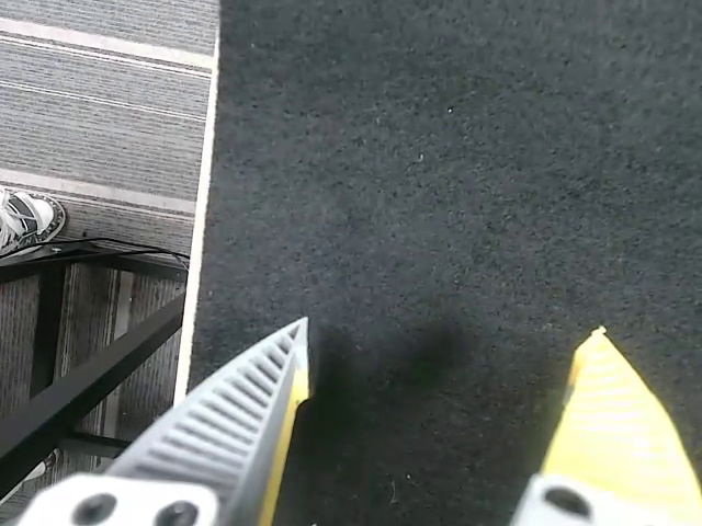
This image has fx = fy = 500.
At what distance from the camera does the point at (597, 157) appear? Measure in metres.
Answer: 0.141 metres
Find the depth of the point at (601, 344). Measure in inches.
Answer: 4.7 inches
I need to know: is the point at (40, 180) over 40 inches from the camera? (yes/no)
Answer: No
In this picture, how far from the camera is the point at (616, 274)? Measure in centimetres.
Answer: 14.6 centimetres
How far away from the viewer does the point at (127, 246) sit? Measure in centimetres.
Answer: 86.2 centimetres
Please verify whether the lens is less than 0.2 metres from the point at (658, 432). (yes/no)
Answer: Yes
